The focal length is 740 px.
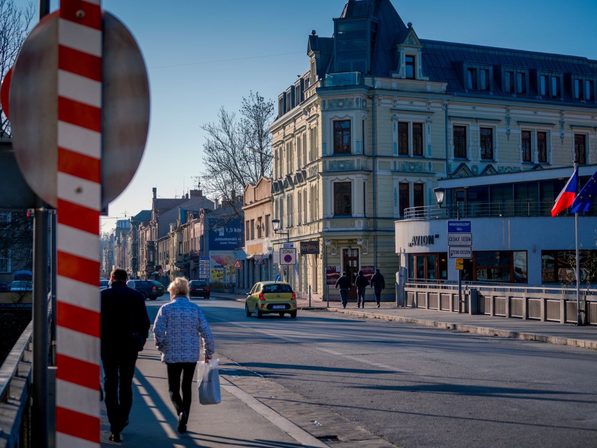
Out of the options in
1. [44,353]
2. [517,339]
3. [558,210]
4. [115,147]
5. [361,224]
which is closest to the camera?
[115,147]

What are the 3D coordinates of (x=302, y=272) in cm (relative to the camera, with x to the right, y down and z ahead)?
(23, 319, 4878)

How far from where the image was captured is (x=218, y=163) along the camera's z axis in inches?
2266

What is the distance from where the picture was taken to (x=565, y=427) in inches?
319

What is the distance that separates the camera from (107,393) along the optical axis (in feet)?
25.9

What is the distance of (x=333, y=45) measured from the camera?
47017 mm

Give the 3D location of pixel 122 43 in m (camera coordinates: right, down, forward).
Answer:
(-0.73, -0.75, 3.08)

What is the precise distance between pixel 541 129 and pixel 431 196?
30.6 ft

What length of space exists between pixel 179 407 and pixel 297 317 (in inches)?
936

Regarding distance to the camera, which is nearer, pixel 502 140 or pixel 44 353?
pixel 44 353

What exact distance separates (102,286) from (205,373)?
161ft

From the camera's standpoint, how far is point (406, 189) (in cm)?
4499

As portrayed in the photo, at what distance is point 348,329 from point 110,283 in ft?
50.5

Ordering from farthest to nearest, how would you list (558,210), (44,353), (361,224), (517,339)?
(361,224) → (558,210) → (517,339) → (44,353)

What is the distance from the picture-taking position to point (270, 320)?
29.1 meters

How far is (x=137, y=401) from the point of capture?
1017 cm

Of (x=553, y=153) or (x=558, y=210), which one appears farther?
(x=553, y=153)

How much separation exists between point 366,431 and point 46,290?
4995 millimetres

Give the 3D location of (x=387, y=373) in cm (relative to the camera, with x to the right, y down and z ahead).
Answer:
(155, 261, 1283)

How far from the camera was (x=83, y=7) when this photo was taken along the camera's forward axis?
288cm

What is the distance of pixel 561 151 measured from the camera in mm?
48286

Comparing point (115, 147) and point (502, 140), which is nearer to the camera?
point (115, 147)

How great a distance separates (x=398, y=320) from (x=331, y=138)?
18.0m
